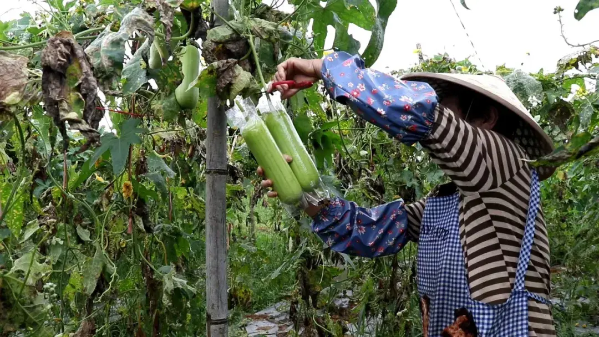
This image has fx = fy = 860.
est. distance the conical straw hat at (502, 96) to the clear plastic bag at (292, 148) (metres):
0.59
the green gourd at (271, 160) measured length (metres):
0.24
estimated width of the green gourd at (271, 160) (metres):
0.06
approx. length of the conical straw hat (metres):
0.45
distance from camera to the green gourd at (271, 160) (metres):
2.20
